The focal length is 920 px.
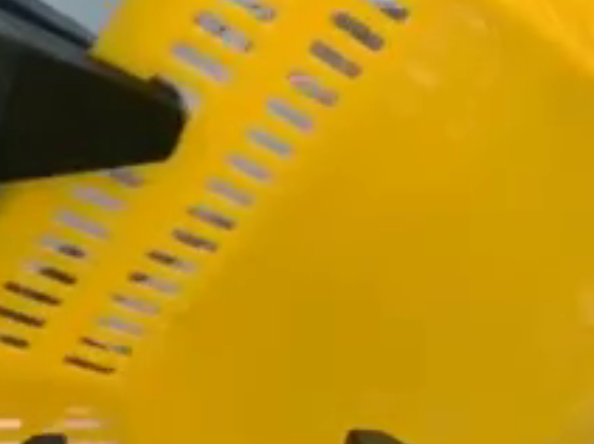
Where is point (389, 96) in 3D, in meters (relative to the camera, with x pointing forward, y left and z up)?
(0.187, -0.017, 0.024)

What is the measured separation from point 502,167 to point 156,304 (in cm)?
8.0

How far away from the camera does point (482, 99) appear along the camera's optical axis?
0.598 feet

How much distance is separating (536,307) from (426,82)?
0.05 m

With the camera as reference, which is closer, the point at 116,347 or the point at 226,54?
the point at 226,54

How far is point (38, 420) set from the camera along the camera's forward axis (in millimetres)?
207

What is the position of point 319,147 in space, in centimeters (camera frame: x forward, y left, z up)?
(19.2, -0.4, 1.5)

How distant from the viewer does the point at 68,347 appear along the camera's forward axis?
206 mm

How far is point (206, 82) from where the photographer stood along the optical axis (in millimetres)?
182

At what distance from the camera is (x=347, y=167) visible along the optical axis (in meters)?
0.19

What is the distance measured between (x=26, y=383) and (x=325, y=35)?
103 mm

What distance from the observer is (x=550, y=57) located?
0.576 ft

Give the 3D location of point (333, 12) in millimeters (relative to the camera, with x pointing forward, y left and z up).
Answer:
(180, -6, 39)

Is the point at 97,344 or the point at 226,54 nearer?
the point at 226,54

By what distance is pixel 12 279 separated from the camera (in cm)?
19.4

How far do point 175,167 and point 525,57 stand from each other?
0.07 m

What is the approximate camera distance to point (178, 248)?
0.20 metres

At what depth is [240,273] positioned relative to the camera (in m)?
0.20
